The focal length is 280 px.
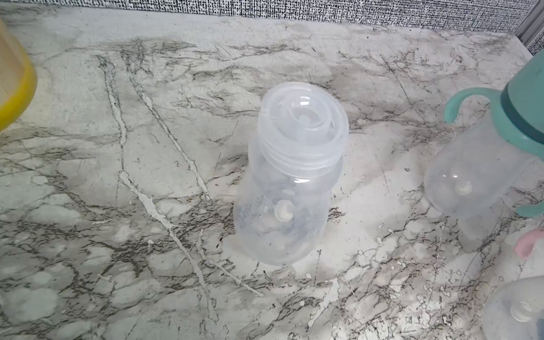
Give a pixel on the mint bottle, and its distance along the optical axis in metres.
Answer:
(514, 135), 0.207 metres

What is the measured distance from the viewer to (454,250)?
0.269m

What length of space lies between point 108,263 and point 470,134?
1.066 feet

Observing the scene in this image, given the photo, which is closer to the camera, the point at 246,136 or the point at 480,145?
the point at 480,145

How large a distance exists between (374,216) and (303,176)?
159mm

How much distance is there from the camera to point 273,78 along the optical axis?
367 millimetres

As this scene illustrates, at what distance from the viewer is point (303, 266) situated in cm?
24.3

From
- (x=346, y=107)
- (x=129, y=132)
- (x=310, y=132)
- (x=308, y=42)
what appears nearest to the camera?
(x=310, y=132)

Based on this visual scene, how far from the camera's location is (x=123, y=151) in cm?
28.4

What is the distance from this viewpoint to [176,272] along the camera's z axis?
0.230 metres

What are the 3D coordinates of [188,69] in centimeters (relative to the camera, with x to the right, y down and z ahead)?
(-9.0, -10.4, 35.3)

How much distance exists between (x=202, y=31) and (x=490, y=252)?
42.0cm

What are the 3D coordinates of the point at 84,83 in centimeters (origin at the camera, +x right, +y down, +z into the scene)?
(-18.0, -7.6, 32.0)

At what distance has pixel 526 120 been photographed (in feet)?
0.646

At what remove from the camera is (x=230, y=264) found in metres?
0.238

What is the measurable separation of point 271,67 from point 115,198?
0.228 m

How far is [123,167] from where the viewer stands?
0.903 ft

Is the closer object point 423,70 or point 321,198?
point 321,198
